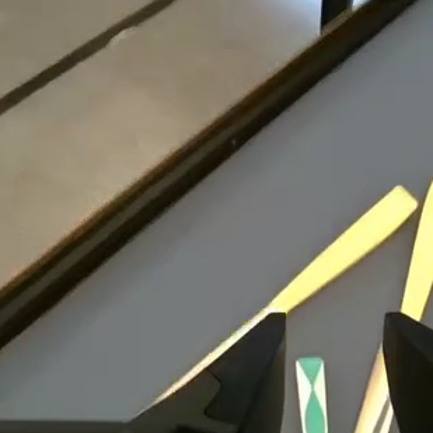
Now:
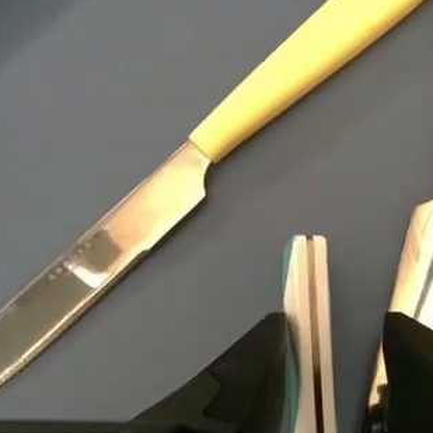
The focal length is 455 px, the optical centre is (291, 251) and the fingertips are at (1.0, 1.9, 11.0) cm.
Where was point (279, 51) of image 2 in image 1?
[323, 254]
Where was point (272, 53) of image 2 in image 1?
[319, 255]
